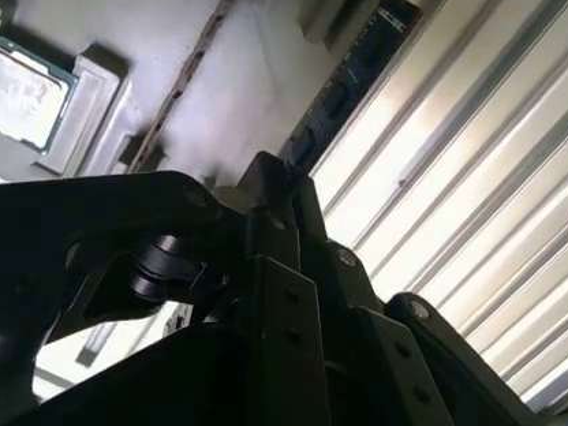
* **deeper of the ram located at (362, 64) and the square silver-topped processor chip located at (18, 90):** the square silver-topped processor chip
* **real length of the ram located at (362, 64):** 0.053 metres
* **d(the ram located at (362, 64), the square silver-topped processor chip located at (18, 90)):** 0.134 metres
